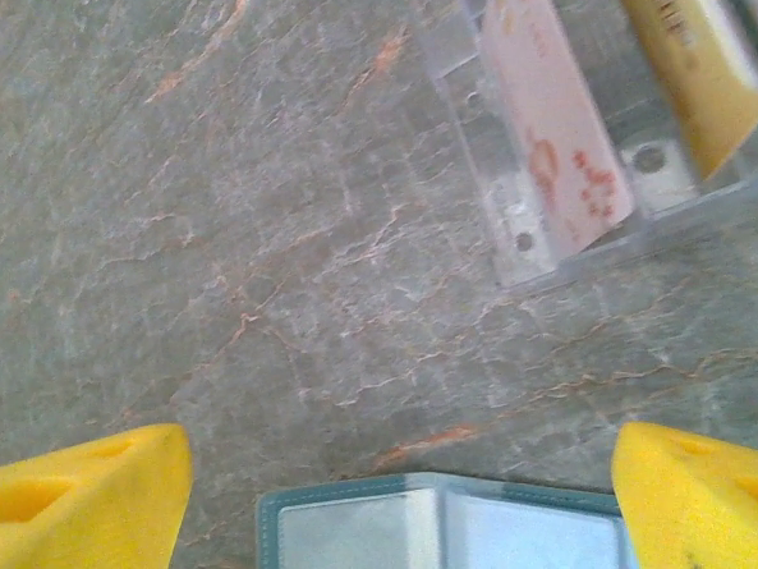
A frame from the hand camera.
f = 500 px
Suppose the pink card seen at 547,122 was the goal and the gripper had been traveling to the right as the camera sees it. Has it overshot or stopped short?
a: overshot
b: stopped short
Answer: b
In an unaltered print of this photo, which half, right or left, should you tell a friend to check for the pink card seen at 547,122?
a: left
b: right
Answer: b
